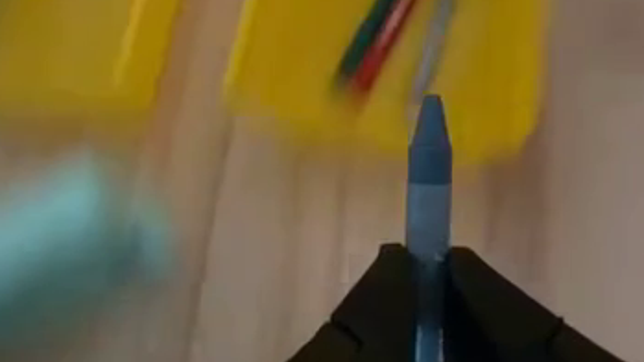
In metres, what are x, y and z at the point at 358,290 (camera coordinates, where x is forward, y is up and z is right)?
(0.086, -0.016, 0.005)

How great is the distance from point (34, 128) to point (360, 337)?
253 millimetres

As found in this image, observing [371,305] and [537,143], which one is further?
[537,143]

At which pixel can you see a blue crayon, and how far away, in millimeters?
(427, 181), 94 millimeters

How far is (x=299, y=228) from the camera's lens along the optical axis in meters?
0.26

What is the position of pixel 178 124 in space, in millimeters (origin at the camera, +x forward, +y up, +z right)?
(278, 26, -64)

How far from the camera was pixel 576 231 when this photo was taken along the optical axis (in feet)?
0.81

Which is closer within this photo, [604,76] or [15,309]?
[15,309]

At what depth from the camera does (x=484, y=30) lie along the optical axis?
28.4 centimetres

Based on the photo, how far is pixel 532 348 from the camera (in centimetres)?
6.6

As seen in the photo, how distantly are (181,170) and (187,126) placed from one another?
22mm

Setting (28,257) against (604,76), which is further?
(604,76)

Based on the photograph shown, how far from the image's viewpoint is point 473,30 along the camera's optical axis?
0.935ft

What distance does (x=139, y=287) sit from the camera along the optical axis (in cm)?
25.2

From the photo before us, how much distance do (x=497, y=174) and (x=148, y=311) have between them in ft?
0.52

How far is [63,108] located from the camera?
0.839ft

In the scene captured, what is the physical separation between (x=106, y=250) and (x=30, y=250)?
0.03m

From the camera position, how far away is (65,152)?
0.28m
